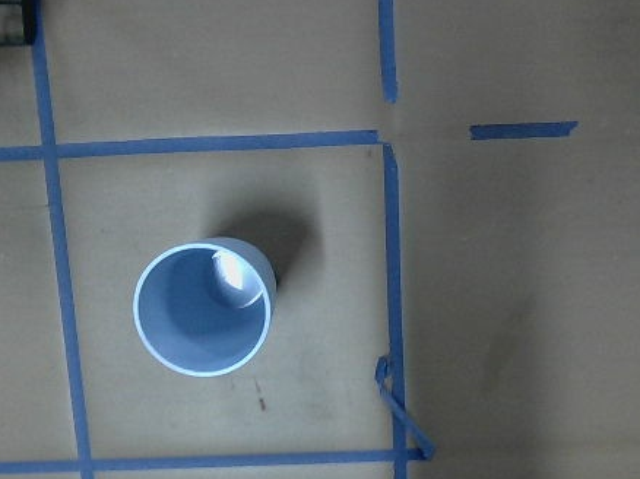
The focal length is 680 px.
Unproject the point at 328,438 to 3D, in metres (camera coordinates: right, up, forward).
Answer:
(0.006, -0.151, 0.507)

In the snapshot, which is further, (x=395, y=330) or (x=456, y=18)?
(x=395, y=330)

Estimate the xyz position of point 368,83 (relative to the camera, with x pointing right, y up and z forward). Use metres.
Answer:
(0.034, 0.106, 0.465)

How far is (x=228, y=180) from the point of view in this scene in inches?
18.98

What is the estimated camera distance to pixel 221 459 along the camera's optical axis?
0.515 meters

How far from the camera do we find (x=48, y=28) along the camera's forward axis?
1.557 ft

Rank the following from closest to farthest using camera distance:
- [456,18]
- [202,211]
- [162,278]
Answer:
[162,278] < [456,18] < [202,211]

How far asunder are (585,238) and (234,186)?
251 millimetres

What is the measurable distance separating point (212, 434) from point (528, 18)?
1.229ft

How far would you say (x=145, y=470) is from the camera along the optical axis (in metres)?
0.521

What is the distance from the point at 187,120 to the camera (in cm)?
47.8

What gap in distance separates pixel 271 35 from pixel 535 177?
0.206 metres

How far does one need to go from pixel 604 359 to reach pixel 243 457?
11.00 inches

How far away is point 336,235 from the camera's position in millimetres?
483

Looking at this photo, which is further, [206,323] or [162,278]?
[206,323]

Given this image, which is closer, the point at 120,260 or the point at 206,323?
the point at 206,323

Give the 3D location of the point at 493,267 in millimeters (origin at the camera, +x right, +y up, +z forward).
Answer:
(124, -20, 478)

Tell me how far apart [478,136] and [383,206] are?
0.082 meters

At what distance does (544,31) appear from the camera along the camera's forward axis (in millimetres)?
452

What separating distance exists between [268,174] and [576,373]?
0.876ft

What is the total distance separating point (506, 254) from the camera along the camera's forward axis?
1.562 feet

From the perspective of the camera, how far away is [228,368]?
39.4 cm

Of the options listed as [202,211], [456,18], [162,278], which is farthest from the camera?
[202,211]
